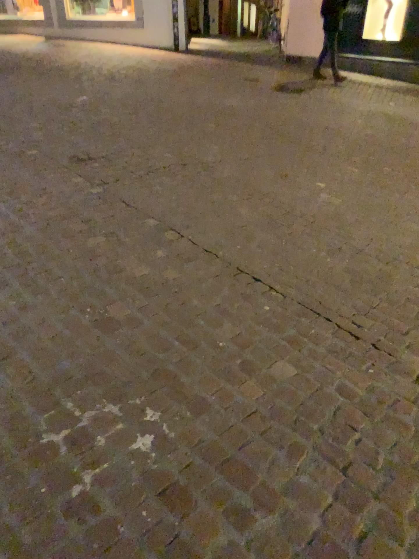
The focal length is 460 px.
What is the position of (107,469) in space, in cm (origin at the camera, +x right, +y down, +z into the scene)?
(-32, 61, 143)

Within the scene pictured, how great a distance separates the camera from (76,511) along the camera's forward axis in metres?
1.30

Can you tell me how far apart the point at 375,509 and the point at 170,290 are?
1.32 meters

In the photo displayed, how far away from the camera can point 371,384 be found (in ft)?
6.13

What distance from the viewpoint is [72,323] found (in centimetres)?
202

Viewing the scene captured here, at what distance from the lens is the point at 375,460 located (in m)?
1.54

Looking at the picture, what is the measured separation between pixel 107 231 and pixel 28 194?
78cm

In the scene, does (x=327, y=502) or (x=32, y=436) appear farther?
(x=32, y=436)

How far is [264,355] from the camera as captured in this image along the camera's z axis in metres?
1.97

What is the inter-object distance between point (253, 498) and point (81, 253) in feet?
5.38

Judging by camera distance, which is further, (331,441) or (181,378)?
(181,378)

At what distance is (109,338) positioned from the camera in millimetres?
1958

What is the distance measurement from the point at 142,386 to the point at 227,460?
0.44 meters

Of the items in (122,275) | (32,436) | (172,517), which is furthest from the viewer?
(122,275)

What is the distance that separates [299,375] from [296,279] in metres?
0.80

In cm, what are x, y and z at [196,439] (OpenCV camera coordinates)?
(-4, 56, 156)

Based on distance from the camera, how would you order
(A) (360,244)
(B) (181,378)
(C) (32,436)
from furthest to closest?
(A) (360,244) → (B) (181,378) → (C) (32,436)

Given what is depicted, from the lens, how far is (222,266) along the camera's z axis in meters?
2.61

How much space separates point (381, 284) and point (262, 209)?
113cm

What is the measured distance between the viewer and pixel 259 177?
405 centimetres

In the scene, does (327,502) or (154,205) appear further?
(154,205)

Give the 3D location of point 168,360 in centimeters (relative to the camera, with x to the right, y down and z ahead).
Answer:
(-17, 35, 188)

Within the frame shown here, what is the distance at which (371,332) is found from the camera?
2.19 metres
